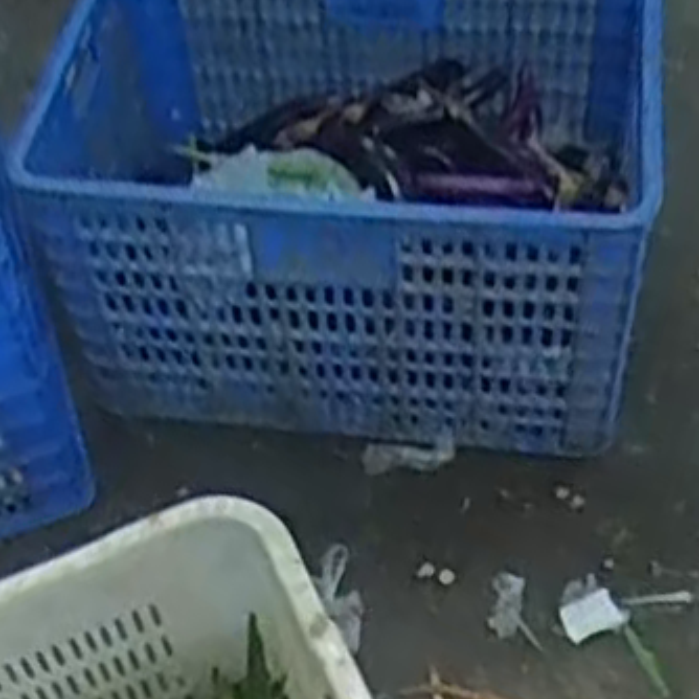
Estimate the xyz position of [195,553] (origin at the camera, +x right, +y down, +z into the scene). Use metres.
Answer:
(-0.123, 0.163, 1.017)

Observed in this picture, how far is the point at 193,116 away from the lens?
1.62m

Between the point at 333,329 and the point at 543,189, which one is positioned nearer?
the point at 333,329

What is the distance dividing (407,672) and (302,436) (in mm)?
294

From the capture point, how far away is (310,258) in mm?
1208

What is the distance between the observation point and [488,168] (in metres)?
1.48

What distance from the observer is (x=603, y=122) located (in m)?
1.53

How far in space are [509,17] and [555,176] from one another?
0.19m

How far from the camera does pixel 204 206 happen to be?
3.839ft

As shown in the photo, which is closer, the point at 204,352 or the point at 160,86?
the point at 204,352

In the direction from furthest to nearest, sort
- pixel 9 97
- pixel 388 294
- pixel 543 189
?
1. pixel 9 97
2. pixel 543 189
3. pixel 388 294

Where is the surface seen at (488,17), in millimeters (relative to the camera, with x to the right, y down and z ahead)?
(159, -379, 1463)

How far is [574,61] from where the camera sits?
1488 millimetres

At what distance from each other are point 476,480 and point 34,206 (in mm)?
545

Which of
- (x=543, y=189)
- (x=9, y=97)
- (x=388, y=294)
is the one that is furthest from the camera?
(x=9, y=97)

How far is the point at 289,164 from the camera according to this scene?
147.1 cm

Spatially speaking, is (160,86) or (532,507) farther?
(160,86)

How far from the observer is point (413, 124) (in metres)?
1.52

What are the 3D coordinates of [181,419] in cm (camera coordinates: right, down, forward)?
(-18.6, 7.8, 141.3)

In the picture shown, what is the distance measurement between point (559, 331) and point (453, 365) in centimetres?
12.0

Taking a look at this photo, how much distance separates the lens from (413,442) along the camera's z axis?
4.555 feet

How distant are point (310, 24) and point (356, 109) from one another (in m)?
0.11

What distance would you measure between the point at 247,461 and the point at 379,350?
0.23 metres
